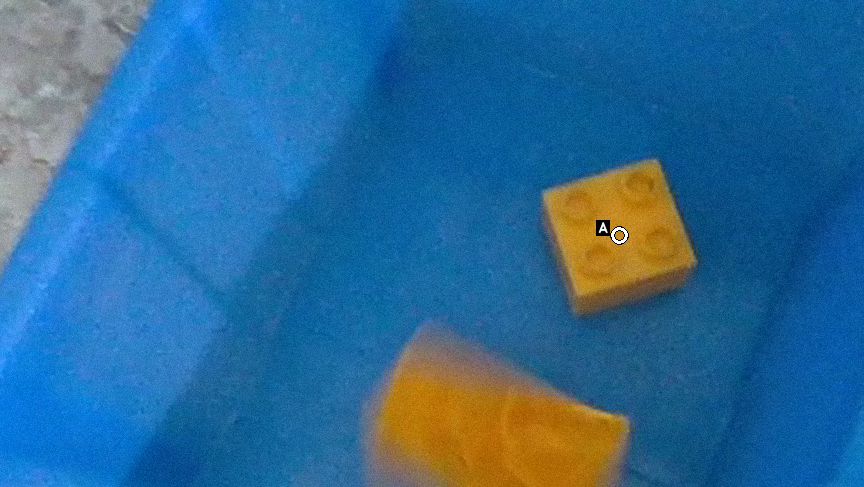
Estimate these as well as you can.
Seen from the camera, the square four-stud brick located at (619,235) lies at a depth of 23.5 centimeters.
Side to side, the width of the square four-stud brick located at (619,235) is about 3.2 centimeters.
